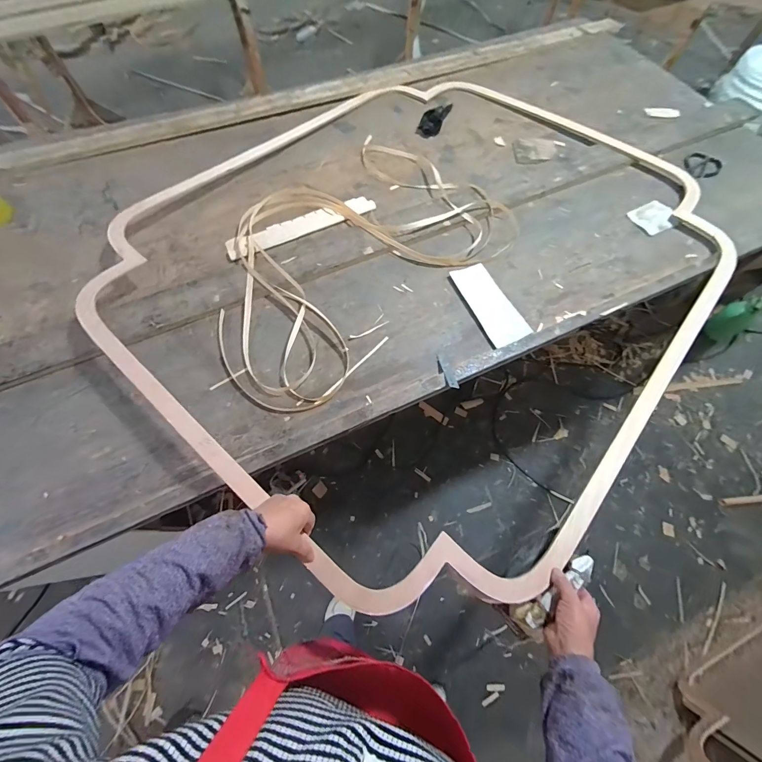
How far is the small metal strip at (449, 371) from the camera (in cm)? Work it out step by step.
Edge pixels: (439, 354), (455, 389)
Real span ≈ 8.3 cm
Span in pixels = sqrt((455 - 439)^2 + (389 - 354)^2) = 38 px
Focal length ≈ 340 px
Depth = focal length * real span / span in pixels = 340 * 8.3 / 38 = 74.3 cm
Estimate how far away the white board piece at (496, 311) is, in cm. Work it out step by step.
Edge pixels: (467, 267), (515, 342)
Real span ≈ 21.4 cm
Span in pixels = sqrt((515 - 467)^2 + (342 - 267)^2) = 89 px
Depth = focal length * real span / span in pixels = 340 * 21.4 / 89 = 81.8 cm
